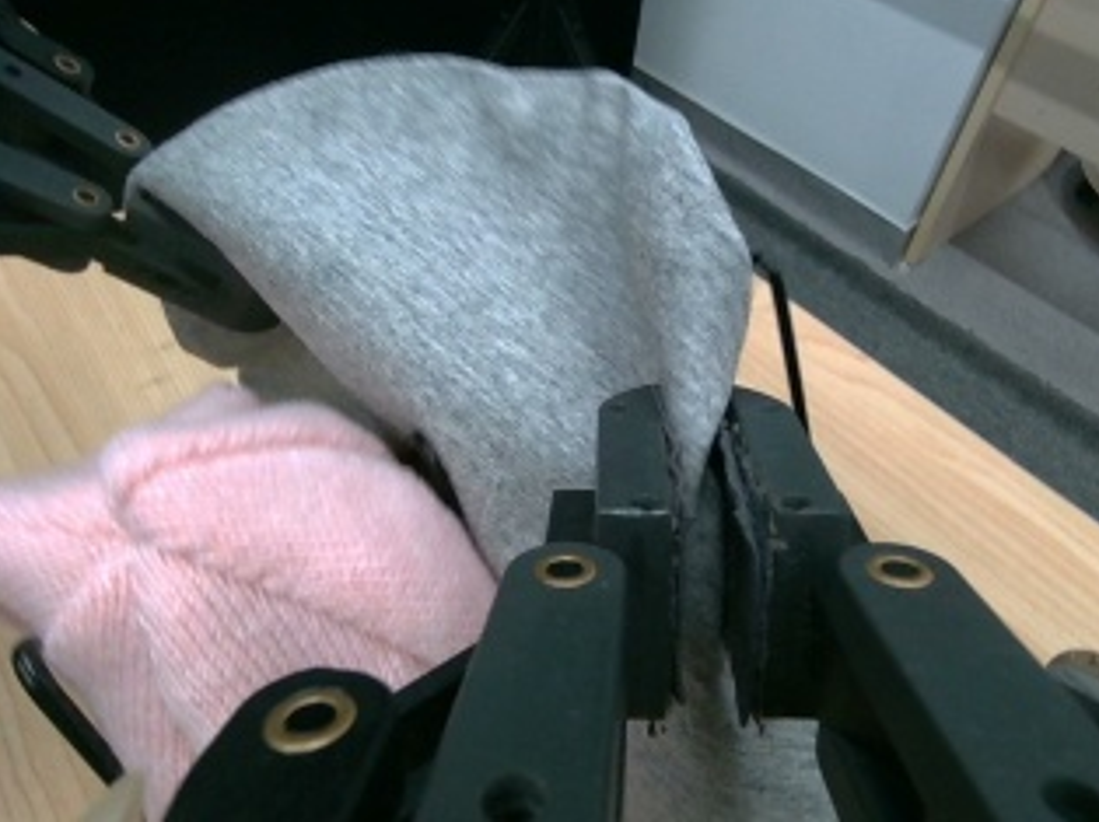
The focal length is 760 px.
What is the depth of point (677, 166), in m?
0.120
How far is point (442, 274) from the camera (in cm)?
13.6
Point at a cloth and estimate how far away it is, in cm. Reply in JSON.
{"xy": [232, 557], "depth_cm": 10.1}
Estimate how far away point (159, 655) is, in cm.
9.8
